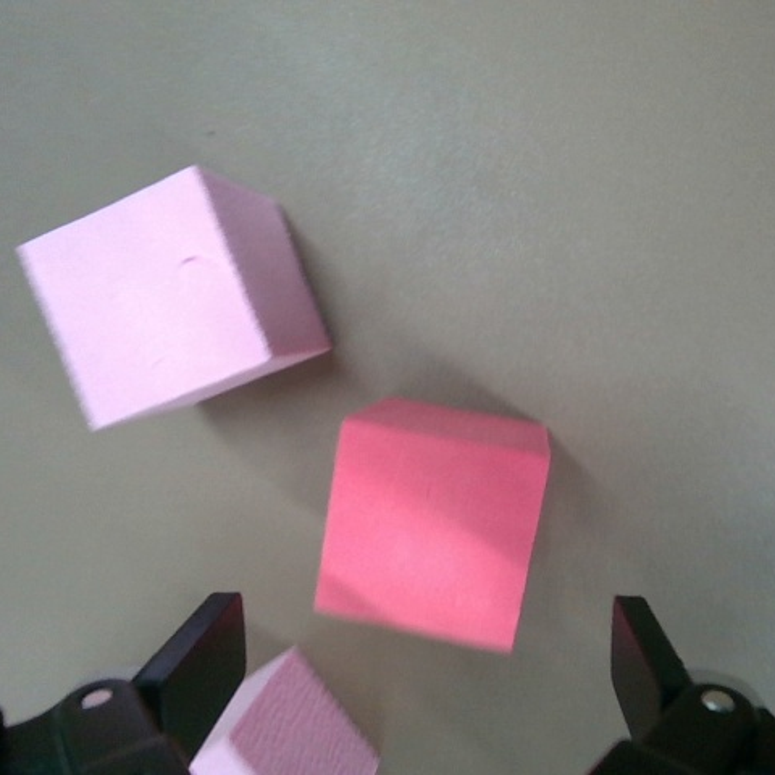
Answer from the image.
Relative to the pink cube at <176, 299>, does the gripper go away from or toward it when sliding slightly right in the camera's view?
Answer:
away from
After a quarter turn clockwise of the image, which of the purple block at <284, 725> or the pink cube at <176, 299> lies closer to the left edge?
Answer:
the purple block
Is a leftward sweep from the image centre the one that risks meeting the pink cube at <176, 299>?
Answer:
yes
